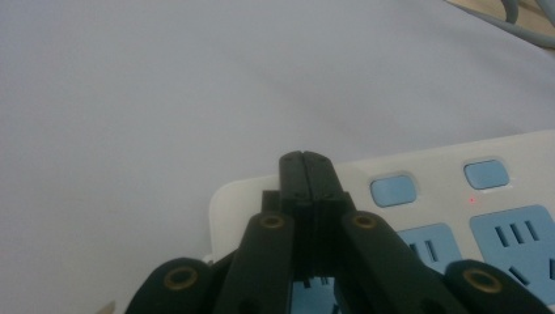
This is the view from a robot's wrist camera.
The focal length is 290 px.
Estimate how far the blue switch seen at (393, 190) lies from the white power strip seen at (458, 196) in the physical scene.
2.7 centimetres

Sanity check: how long is the blue switch really?
1.8 centimetres

What distance separates the white power strip from the camera?
11.5 centimetres

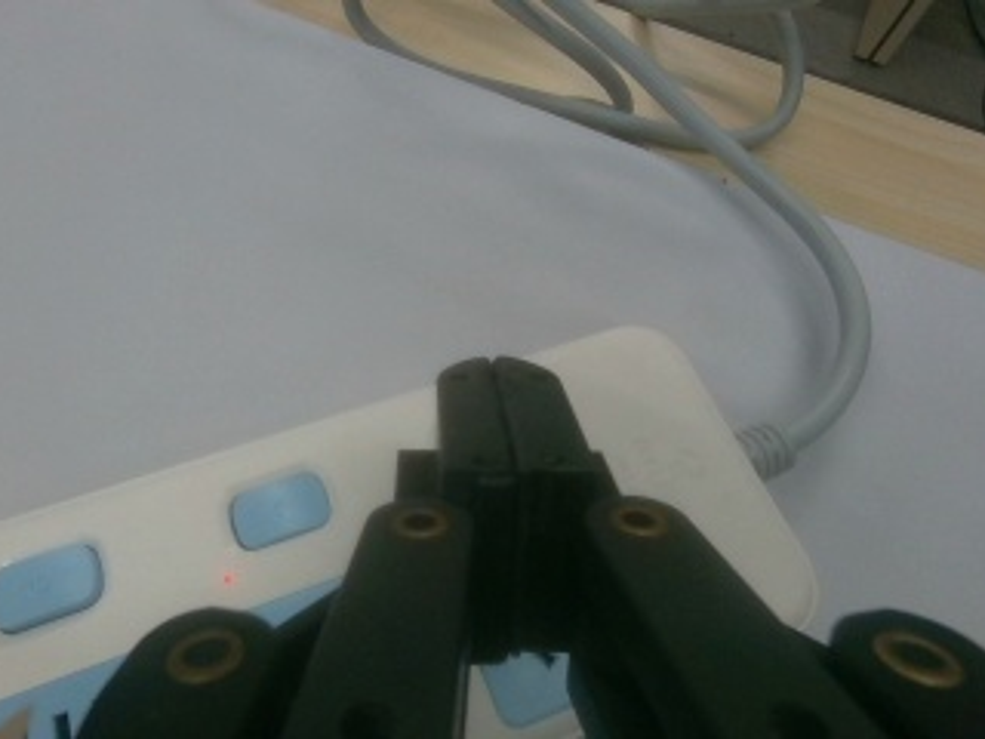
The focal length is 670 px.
Sanity check: how long is the blue switches really?
1.9 centimetres

What distance separates the blue switches from the camera?
12.6 centimetres

